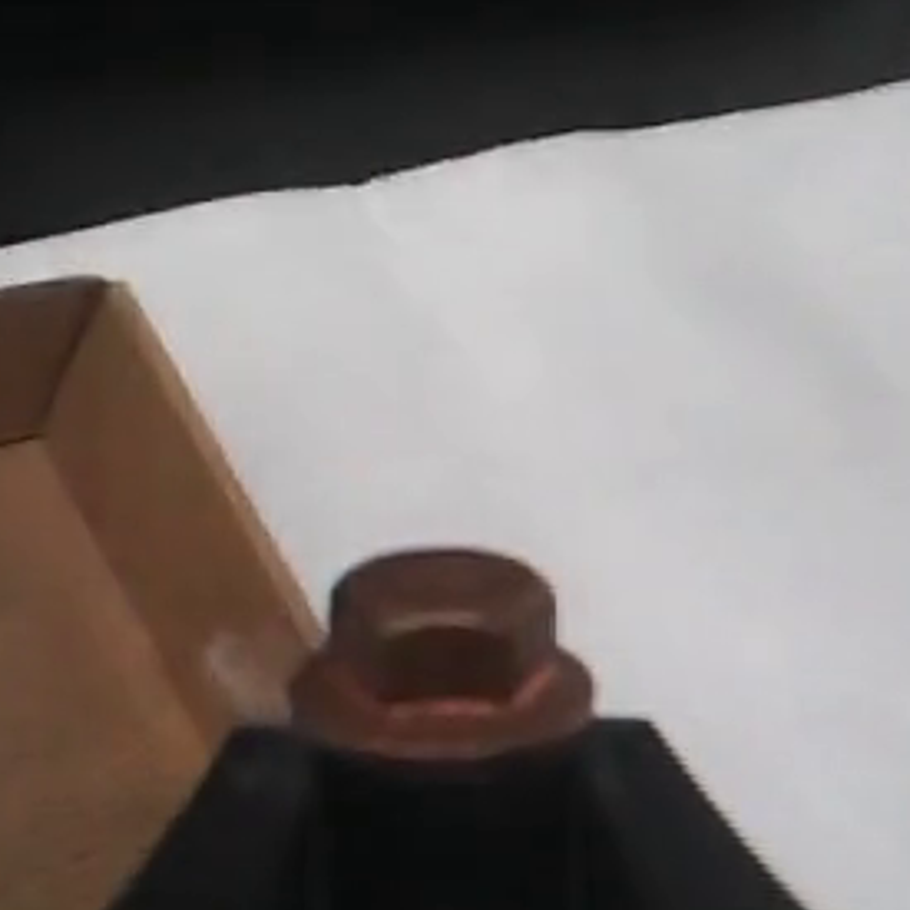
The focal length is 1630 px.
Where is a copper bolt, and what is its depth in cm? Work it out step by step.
Position in the image: (441, 663)
Opposite edges: (312, 655), (570, 655)
Apparent size = 570 - 312 = 258 px
Physical size ≈ 1.7 cm
Depth = focal length * physical size / apparent size = 1630 * 1.7 / 258 = 10.7 cm
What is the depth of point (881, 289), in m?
0.465
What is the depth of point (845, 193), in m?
0.486
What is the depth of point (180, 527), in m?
0.302
